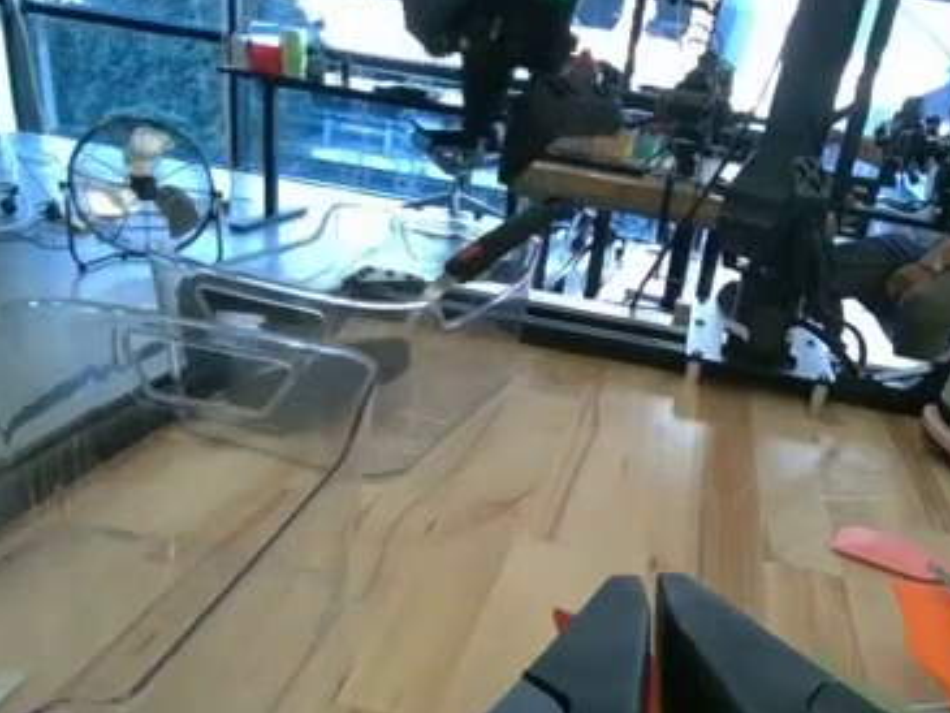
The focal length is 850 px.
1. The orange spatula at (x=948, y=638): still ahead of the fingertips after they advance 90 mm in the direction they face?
yep
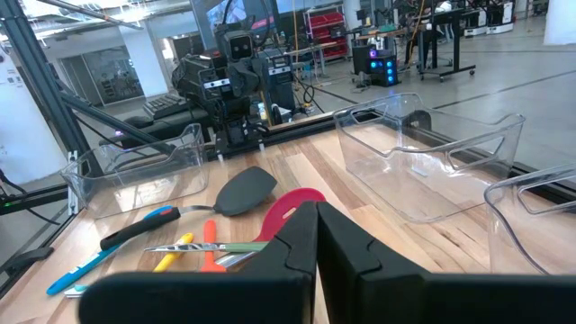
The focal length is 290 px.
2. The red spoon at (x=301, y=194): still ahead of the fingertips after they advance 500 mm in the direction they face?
nope
